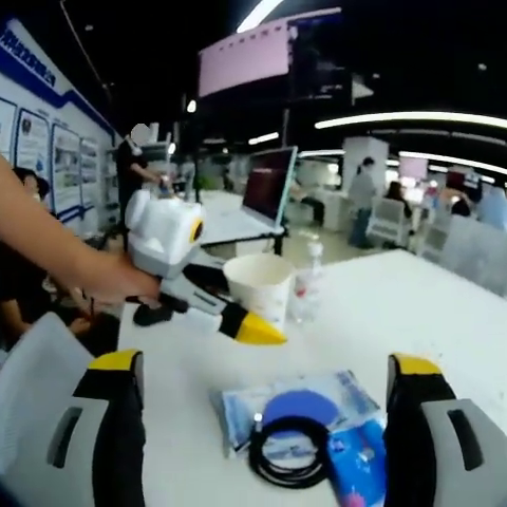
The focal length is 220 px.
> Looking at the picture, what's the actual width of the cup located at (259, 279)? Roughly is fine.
6 cm
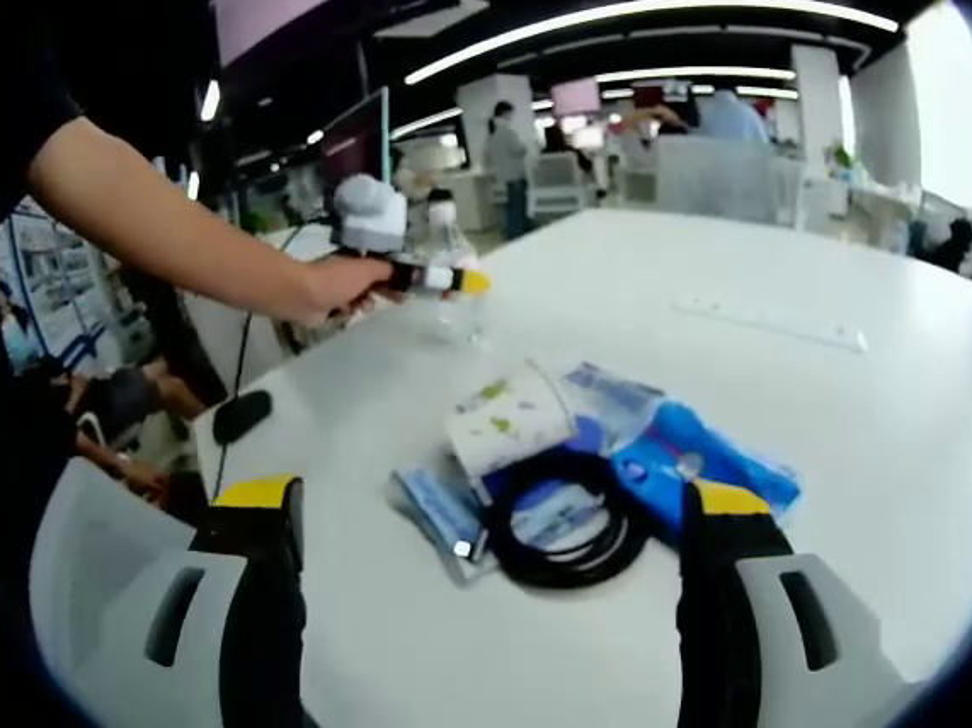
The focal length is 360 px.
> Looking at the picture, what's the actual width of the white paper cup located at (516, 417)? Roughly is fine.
6 cm
